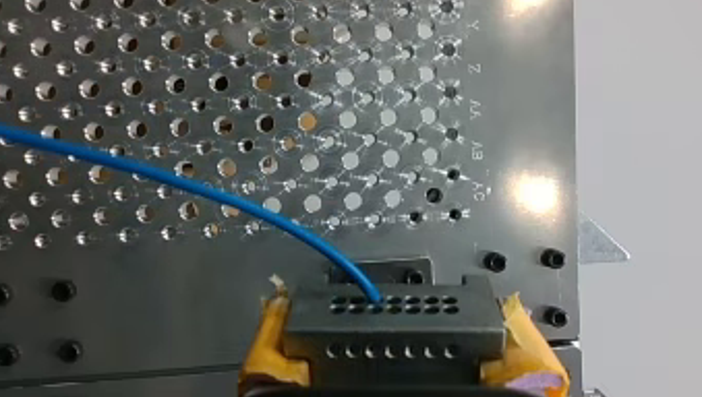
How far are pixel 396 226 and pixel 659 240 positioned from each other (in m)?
0.149

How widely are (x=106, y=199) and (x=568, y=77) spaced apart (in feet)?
0.760

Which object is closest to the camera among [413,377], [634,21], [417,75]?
[413,377]

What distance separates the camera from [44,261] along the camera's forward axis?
0.308 meters

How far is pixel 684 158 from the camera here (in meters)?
0.333

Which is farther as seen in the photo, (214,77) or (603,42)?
(603,42)

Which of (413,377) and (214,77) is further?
(214,77)

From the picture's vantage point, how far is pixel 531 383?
0.357 feet

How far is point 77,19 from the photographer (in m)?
0.302

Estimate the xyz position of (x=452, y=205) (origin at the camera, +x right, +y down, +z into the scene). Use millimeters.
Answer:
(51, 4, 309)

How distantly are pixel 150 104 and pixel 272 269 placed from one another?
0.098 meters

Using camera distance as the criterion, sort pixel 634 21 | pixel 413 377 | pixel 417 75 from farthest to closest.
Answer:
1. pixel 634 21
2. pixel 417 75
3. pixel 413 377

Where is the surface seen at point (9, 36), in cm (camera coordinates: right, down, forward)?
(-15.8, -7.5, 30.2)

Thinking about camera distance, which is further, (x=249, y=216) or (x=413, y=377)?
(x=249, y=216)

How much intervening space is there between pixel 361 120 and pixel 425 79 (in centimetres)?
3.7

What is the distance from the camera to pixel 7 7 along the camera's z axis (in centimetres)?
30.2

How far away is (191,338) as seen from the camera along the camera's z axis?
31.1 centimetres

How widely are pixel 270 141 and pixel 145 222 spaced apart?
0.235ft

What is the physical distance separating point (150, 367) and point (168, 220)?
7.4 centimetres

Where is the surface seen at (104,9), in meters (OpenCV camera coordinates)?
(-0.114, -0.087, 0.302)

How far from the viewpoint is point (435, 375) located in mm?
115

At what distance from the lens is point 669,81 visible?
0.330 metres

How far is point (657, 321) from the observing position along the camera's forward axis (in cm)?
34.1
